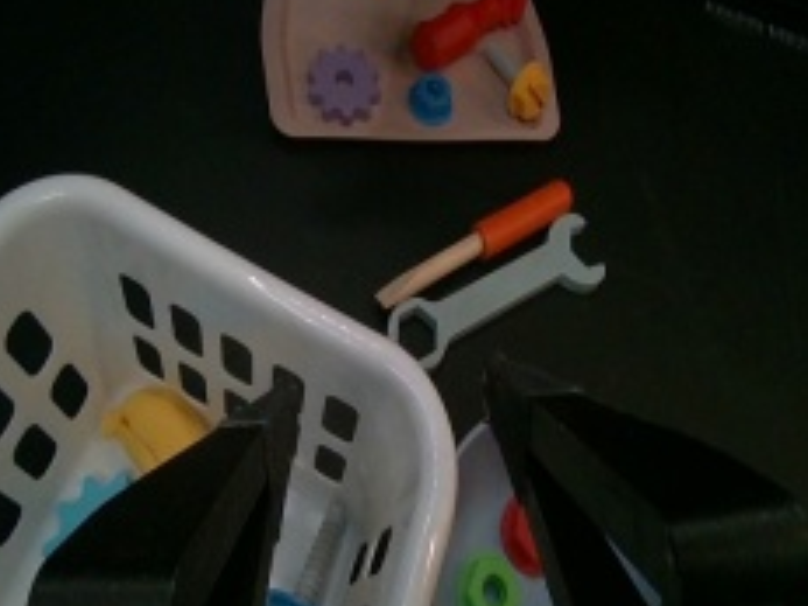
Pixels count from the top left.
Prompt: If the arm slides the orange handle to the left in the image, does that move it toward or away from the purple gear?
Response: Toward

Prompt: To make the orange handle bump the purple gear by a sideways shove, should the shove go leftward or rightward, as the camera sees it?
Response: Leftward

Prompt: If this image were a map with north pointing up, which of the orange handle or the purple gear would lie further north?
Response: The purple gear

